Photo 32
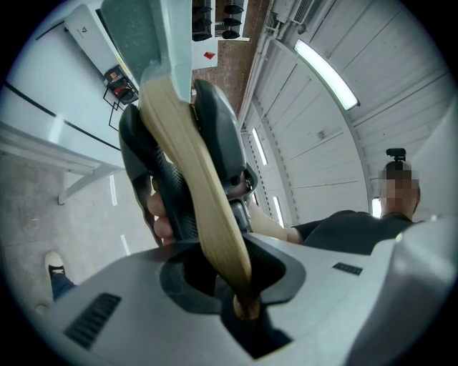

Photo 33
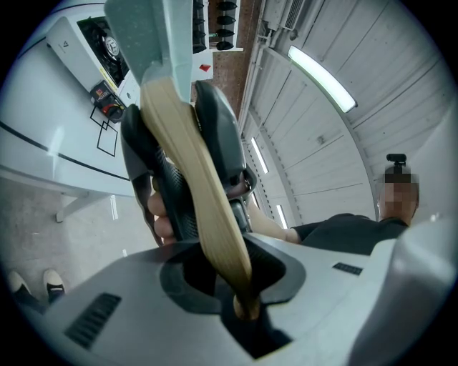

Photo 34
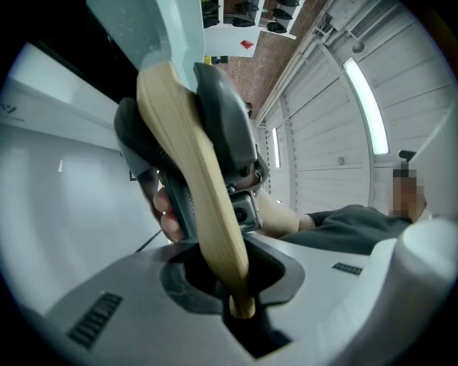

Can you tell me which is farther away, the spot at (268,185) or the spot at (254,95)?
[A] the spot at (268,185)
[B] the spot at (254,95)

A

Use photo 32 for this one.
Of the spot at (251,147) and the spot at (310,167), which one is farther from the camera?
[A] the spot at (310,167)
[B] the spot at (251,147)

B

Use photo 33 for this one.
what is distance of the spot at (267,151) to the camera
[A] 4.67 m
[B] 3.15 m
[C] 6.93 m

B

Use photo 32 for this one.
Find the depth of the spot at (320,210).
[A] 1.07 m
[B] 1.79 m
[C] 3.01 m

B

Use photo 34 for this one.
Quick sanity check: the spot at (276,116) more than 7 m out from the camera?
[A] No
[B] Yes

A

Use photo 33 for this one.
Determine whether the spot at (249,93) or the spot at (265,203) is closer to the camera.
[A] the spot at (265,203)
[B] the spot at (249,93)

B

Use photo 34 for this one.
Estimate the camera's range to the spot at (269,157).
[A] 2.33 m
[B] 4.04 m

B

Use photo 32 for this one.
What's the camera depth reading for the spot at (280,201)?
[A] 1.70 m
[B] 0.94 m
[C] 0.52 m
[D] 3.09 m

D

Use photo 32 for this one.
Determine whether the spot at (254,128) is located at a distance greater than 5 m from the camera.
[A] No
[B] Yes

A

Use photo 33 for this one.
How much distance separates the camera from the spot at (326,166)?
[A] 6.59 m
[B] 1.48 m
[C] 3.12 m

B

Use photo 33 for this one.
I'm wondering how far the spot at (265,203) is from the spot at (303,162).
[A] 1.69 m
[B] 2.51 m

B

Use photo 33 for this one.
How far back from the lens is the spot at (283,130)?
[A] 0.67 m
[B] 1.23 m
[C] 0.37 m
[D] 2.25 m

D

